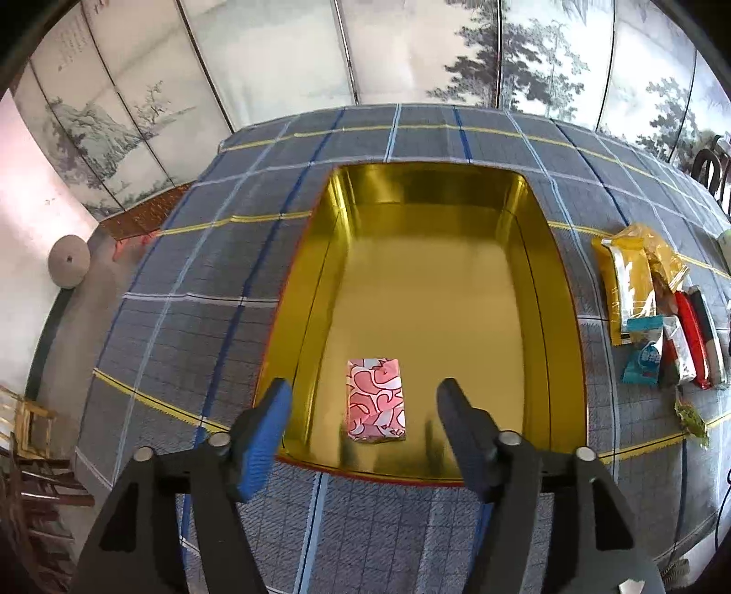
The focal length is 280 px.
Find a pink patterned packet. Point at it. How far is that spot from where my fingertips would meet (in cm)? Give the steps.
Where the fingertips would meet: at (363, 383), depth ~ 13.1 cm
Pink patterned packet: at (376, 401), depth ~ 14.8 cm
Forward = object depth - fingertip depth = 14.8 - 13.1 = 1.7 cm
Right of the fingertips ~ 0.7 cm
Down from the fingertips ~ 1.5 cm
Total distance = sqrt(forward**2 + right**2 + down**2) = sqrt(1.7**2 + 0.7**2 + 1.5**2) = 2.4 cm
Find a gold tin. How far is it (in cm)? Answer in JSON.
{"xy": [567, 320], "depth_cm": 13.8}
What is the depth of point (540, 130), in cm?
33.8
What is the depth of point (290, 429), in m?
0.169
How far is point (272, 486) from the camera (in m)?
0.152
